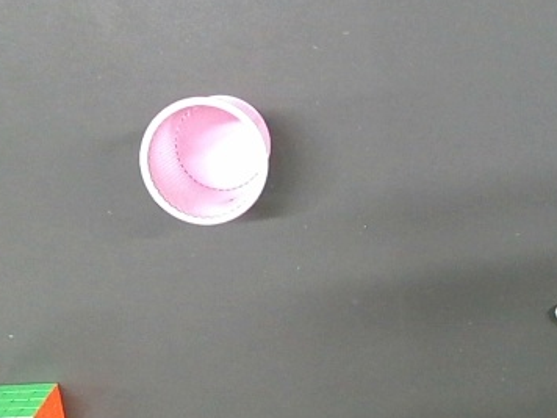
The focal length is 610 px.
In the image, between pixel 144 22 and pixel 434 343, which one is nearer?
pixel 144 22

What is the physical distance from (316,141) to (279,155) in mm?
34

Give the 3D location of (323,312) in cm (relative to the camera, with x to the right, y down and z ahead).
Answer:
(4.2, 9.6, 55.7)

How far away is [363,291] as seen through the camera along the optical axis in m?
0.551

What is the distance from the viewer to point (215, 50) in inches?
20.01

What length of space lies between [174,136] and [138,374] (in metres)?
0.234

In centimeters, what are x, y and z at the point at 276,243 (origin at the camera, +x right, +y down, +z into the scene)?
(-0.2, 3.1, 54.4)

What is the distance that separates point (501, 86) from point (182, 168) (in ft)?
0.913

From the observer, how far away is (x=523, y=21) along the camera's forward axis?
49.2 centimetres

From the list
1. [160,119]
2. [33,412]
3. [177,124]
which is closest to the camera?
[160,119]

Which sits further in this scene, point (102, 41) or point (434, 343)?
point (434, 343)

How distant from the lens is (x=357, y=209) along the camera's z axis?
0.533 metres

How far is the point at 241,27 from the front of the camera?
1.651 ft

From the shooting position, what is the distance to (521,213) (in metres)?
0.529

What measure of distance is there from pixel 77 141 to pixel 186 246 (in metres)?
0.130

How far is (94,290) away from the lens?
562 millimetres

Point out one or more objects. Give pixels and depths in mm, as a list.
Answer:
- pink cup (204, 162): 528 mm

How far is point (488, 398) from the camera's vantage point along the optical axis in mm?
571
